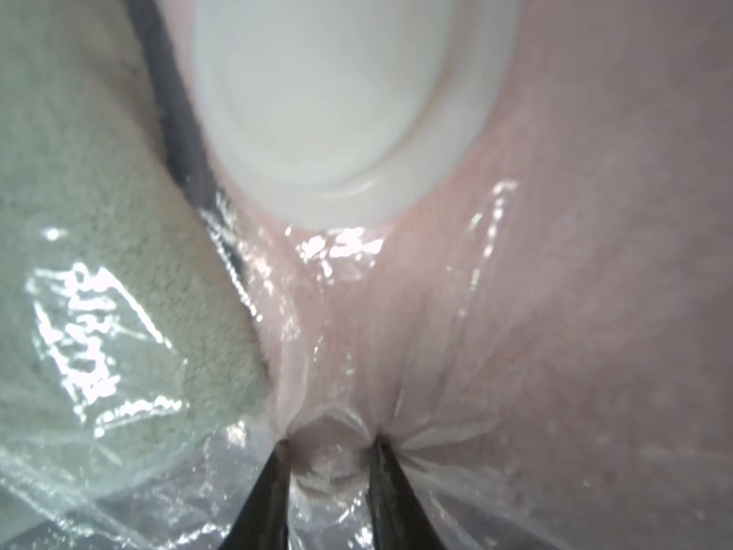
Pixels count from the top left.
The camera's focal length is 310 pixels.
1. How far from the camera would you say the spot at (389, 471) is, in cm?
7.9 cm
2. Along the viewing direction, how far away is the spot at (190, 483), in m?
0.104 m
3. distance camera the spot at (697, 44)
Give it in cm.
7.2 cm
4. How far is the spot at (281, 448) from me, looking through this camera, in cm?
8.4 cm
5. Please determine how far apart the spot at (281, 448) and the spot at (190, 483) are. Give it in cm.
5.0 cm
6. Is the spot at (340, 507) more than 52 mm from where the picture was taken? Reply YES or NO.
YES
